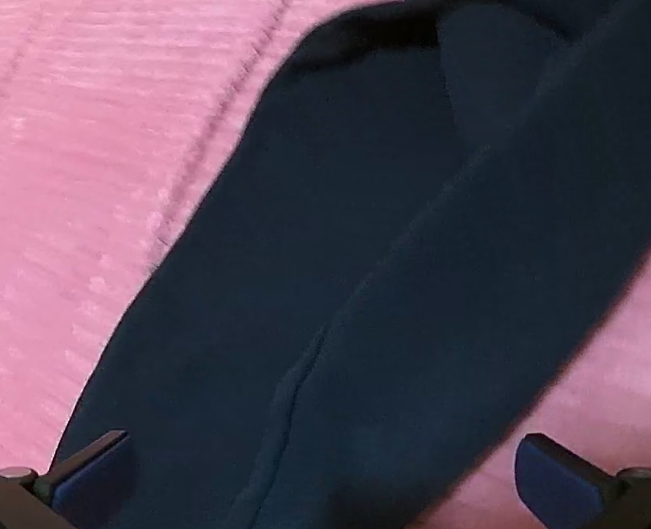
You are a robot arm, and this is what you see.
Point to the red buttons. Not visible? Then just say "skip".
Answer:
skip
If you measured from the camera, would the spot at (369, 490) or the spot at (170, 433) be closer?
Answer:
The spot at (369, 490)
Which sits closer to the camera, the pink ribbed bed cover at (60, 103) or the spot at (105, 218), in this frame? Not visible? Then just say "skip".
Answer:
The spot at (105, 218)
